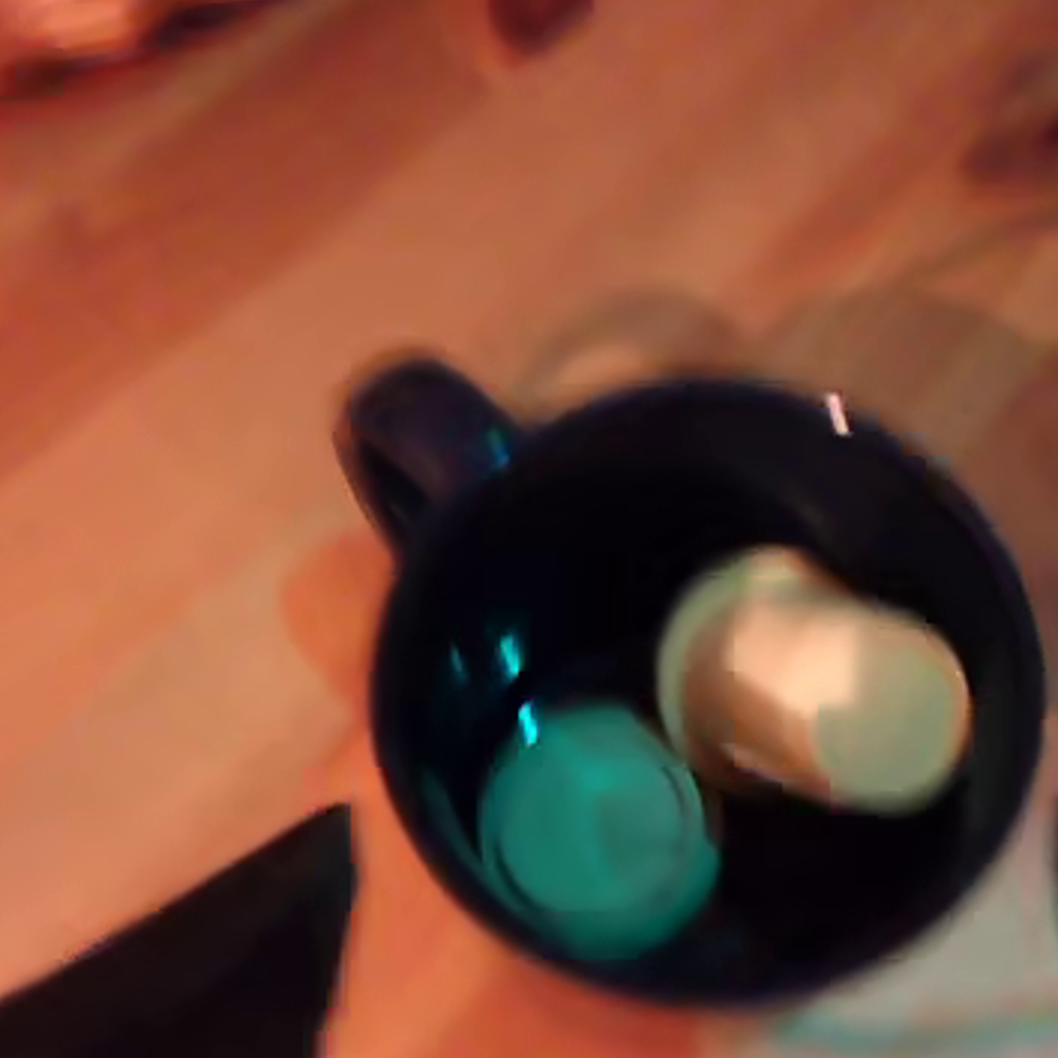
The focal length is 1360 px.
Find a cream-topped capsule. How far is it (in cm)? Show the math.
Location: (822, 684)
Endpoints: (767, 779), (863, 600)
Size in the image = √((863 - 767)² + (779 - 600)²) = 203 px
Actual size ≈ 2.9 cm
Distance from the camera = focal length × actual size / size in the image = 1360 × 2.9 / 203 = 19.4 cm
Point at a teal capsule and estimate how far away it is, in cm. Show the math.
Location: (600, 837)
Endpoints: (506, 741), (688, 923)
Size in the image = √((688 - 506)² + (923 - 741)²) = 257 px
Actual size ≈ 3.8 cm
Distance from the camera = focal length × actual size / size in the image = 1360 × 3.8 / 257 = 20.1 cm
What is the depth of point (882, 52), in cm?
33.0
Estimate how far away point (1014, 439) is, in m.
0.287
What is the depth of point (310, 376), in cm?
28.9
